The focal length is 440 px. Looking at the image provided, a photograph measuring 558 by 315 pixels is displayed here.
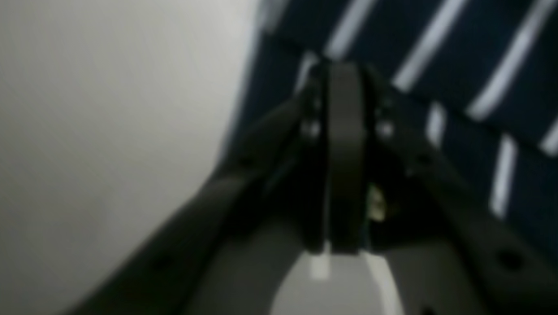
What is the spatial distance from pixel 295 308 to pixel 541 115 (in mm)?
114

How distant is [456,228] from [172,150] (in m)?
0.136

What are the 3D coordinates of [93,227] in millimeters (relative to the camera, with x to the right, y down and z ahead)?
(-74, 27, 194)

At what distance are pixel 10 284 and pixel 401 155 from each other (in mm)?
194

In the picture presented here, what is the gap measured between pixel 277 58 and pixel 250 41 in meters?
0.013

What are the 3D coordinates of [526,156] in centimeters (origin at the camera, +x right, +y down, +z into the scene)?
(8.7, 0.0, 14.6)

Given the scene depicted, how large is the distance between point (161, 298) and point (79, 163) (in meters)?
0.152

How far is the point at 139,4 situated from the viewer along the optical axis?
18.7 centimetres

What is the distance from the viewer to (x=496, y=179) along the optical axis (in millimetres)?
146

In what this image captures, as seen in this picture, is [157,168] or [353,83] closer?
[353,83]

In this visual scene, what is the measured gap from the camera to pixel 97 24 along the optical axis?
193mm

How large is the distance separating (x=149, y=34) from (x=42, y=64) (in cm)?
5.2

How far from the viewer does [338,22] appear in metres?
0.157

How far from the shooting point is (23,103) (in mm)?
205

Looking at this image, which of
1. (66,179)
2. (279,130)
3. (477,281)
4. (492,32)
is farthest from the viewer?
(66,179)

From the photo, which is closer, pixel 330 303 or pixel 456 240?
pixel 456 240

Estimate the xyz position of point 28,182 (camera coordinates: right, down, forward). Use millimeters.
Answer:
(-105, 10, 205)

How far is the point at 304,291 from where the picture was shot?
0.563 ft

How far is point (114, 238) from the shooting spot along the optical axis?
192 mm

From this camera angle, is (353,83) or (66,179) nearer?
(353,83)

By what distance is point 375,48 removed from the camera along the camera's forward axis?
15.4 centimetres

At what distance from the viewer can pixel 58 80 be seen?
0.653 ft

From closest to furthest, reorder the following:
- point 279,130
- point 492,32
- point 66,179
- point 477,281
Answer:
point 477,281 → point 279,130 → point 492,32 → point 66,179
